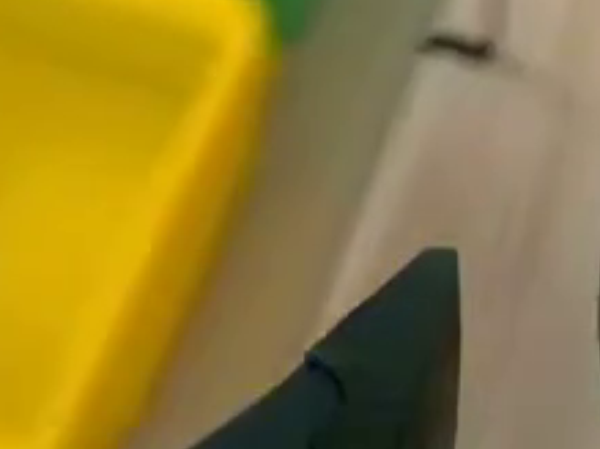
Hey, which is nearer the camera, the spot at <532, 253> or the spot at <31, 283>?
the spot at <31, 283>

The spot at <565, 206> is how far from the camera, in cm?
40.6 centimeters

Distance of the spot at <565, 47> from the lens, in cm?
43.5 centimeters

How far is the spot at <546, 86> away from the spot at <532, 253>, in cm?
8.9 centimeters

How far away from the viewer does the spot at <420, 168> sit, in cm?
42.6 centimeters

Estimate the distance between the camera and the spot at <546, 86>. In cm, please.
43.0 centimeters

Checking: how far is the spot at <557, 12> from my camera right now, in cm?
44.4 centimeters

